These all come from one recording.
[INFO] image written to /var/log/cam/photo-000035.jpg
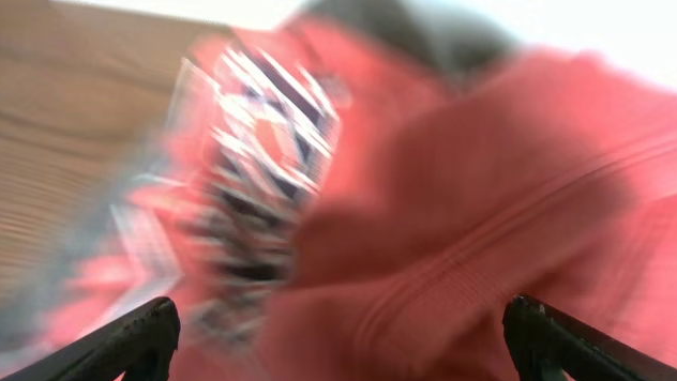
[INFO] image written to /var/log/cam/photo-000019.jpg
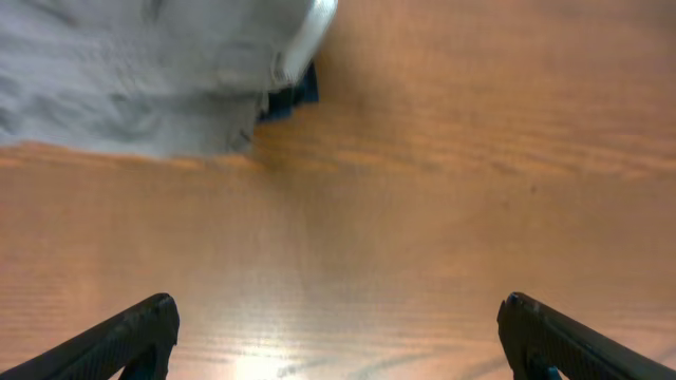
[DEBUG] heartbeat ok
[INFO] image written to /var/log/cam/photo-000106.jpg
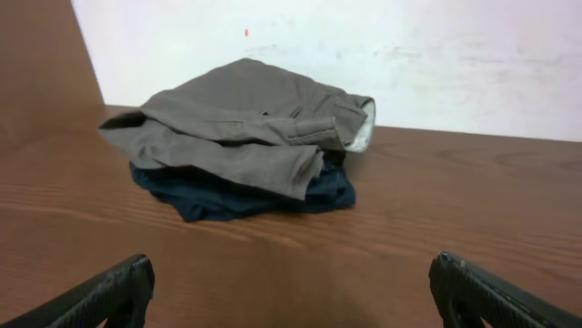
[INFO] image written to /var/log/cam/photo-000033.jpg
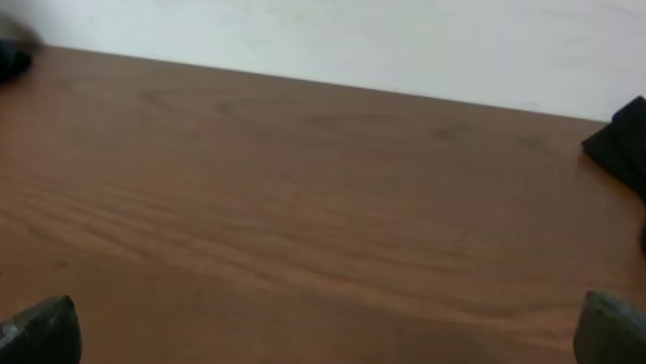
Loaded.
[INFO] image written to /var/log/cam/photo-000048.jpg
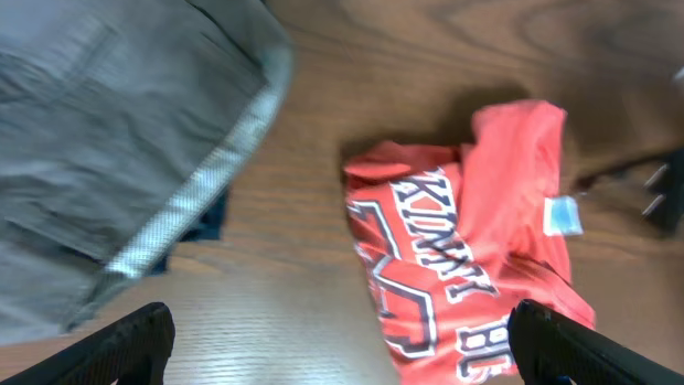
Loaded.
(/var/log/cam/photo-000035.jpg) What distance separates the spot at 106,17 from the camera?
36.0 centimeters

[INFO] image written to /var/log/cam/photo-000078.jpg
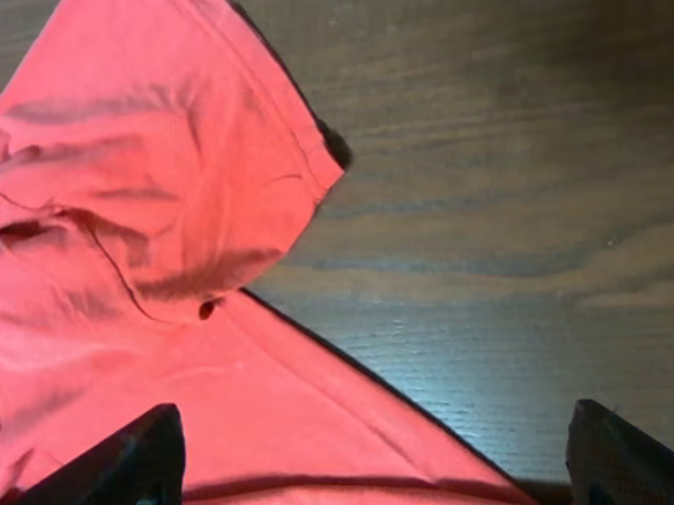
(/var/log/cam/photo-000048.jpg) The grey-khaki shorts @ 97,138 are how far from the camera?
20.8 centimeters

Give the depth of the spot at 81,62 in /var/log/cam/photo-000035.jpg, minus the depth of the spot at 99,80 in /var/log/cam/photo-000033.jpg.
-24.6 centimeters

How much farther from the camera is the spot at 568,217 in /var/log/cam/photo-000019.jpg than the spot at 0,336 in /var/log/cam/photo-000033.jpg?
29.7 centimeters

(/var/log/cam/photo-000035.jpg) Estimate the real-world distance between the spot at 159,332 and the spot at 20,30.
42.6 centimeters

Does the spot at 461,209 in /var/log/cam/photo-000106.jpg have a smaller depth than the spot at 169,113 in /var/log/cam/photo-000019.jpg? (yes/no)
no

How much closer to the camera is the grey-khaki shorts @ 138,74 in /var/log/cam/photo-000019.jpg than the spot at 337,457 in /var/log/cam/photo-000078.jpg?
5.2 centimeters

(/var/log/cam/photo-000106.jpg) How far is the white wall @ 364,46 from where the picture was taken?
53.3 centimeters

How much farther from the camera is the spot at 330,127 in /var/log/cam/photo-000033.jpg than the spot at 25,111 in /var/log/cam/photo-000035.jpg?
18.8 centimeters

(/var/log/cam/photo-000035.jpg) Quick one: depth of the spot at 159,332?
8.6 centimeters

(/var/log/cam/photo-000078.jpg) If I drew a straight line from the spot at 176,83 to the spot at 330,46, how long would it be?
8.6 centimeters

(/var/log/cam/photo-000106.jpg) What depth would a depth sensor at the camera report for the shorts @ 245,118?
29.9 centimeters

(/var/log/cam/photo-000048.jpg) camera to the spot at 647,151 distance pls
40.3 centimeters

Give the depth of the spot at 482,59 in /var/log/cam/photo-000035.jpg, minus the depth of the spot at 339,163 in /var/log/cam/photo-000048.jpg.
-5.7 centimeters

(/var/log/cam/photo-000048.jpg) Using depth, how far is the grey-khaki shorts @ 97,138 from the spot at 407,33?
28.1 centimeters

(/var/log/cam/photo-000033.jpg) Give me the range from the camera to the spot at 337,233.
38.6 centimeters

